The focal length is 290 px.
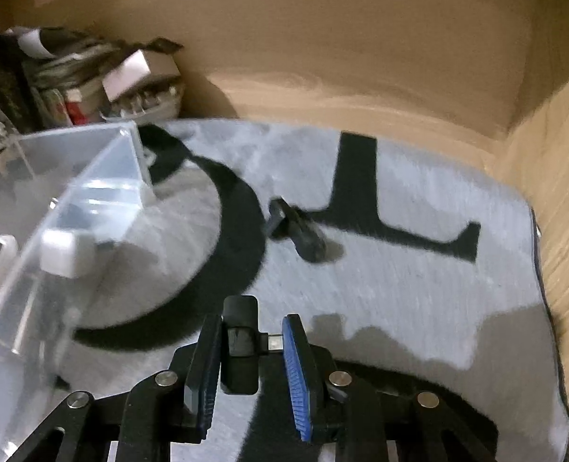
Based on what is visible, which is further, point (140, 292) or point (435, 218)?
point (435, 218)

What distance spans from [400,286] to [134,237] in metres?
0.20

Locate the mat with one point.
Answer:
(399, 271)

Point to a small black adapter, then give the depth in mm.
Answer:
(241, 313), 117 mm

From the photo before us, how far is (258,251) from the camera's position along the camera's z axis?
206mm

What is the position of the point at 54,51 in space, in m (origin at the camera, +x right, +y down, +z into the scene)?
(-0.293, -0.253, 0.241)

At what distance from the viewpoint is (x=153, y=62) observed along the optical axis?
10.80 inches

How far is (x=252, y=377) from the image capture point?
10.5 cm

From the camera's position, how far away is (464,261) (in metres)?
0.21

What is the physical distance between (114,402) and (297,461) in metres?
0.10

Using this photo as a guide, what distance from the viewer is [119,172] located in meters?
0.21

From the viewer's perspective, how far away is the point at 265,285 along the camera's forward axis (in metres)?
0.19

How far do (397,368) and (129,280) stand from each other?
0.610 feet

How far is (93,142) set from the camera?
19.7cm

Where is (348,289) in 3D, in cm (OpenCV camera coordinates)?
(4.3, 3.8, 18.8)

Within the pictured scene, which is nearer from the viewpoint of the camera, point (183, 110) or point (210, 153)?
point (210, 153)

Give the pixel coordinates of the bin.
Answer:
(21, 243)

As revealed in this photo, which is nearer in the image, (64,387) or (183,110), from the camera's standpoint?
(64,387)

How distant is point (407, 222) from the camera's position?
0.763 ft

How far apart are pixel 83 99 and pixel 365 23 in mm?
340
